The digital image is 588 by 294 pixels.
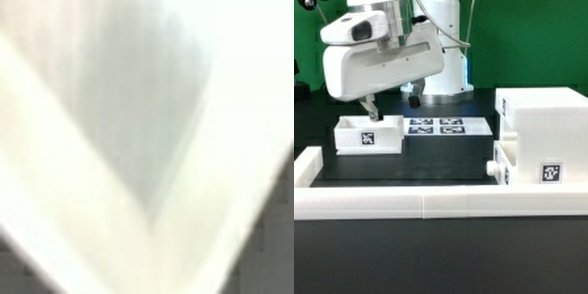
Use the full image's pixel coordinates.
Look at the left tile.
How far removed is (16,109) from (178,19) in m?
0.044

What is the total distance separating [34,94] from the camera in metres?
0.128

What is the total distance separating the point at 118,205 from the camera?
0.131m

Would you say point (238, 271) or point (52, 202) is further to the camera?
point (238, 271)

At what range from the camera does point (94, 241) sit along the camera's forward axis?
0.108 metres

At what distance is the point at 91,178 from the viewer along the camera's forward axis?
0.128 metres

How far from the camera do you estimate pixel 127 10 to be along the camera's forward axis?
0.128 m

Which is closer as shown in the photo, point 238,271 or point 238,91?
point 238,91

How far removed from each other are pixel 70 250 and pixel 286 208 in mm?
76

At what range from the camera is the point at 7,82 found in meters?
0.123

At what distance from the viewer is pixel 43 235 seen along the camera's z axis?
9.7 centimetres

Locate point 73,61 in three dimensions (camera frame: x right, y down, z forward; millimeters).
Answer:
(-20, -13, 130)

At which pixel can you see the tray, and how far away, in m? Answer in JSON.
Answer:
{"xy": [118, 106], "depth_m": 0.133}

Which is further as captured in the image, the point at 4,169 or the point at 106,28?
the point at 106,28

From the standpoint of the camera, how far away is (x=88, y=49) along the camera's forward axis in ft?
0.424

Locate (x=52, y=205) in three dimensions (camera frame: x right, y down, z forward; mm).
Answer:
(-20, 7, 104)

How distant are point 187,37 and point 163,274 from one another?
3.8cm
